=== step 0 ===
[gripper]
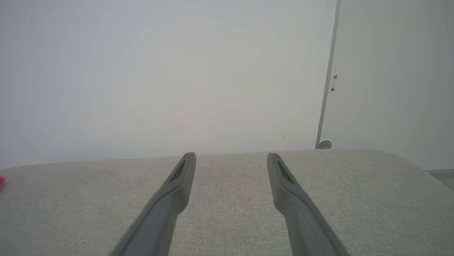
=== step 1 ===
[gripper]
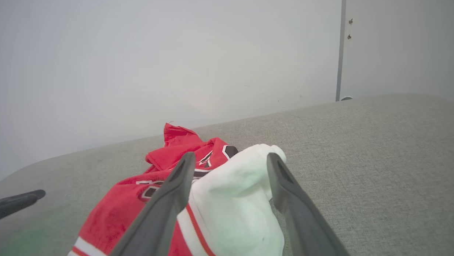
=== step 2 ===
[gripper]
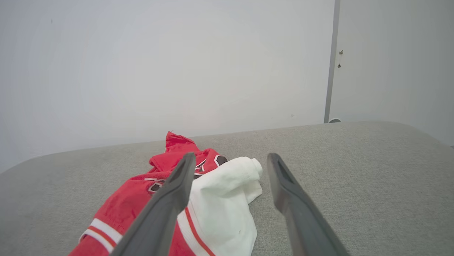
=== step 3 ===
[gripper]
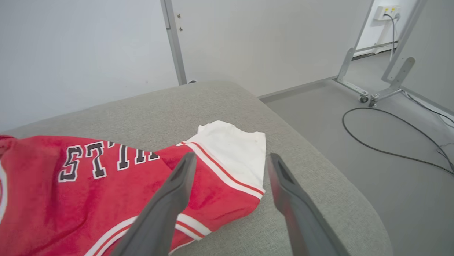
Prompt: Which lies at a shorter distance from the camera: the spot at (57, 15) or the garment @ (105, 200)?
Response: garment @ (105, 200)

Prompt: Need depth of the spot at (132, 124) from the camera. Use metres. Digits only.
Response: 0.336

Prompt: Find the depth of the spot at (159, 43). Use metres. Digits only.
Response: 0.537

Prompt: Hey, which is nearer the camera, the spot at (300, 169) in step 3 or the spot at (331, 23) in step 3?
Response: spot at (300, 169) in step 3

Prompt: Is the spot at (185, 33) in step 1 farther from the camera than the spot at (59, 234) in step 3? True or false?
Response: True.

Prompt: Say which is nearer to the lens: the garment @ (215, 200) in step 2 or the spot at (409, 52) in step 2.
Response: garment @ (215, 200) in step 2

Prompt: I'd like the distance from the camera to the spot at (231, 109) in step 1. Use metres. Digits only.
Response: 0.555

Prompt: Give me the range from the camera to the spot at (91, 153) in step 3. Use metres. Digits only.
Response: 0.247

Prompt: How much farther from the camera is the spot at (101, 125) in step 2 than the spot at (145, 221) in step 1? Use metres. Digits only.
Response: 0.587

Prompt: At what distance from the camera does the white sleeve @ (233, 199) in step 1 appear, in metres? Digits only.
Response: 0.145

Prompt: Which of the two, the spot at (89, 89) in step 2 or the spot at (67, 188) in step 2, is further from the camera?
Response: spot at (89, 89) in step 2

